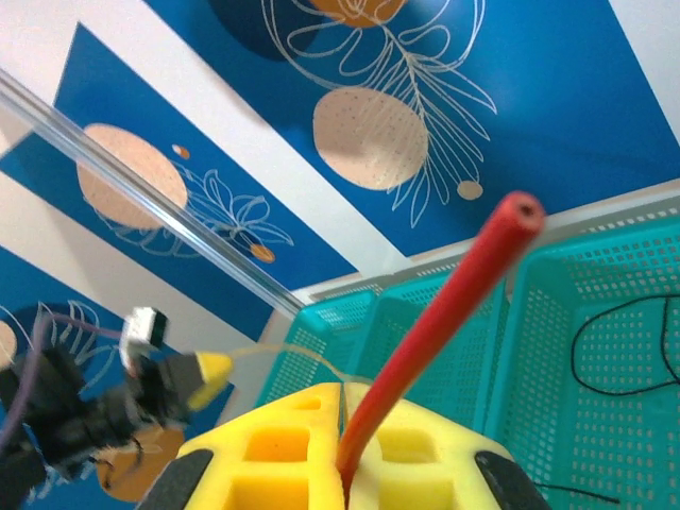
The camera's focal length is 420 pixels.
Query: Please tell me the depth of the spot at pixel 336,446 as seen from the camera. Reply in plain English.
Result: Relative to the camera, the spot at pixel 336,446 sits at a depth of 2.6 in.
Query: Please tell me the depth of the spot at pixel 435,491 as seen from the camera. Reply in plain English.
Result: Relative to the camera, the spot at pixel 435,491 sits at a depth of 2.4 in.
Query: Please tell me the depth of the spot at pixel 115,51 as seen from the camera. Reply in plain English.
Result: Relative to the camera, the spot at pixel 115,51 sits at a depth of 24.4 in.
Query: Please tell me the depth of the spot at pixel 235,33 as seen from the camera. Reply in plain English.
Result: Relative to the camera, the spot at pixel 235,33 sits at a depth of 20.5 in.
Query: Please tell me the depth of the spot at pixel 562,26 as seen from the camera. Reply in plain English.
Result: Relative to the camera, the spot at pixel 562,26 sits at a depth of 15.3 in.
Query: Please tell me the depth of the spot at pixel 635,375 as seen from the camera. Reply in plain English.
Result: Relative to the camera, the spot at pixel 635,375 sits at a depth of 19.1 in.
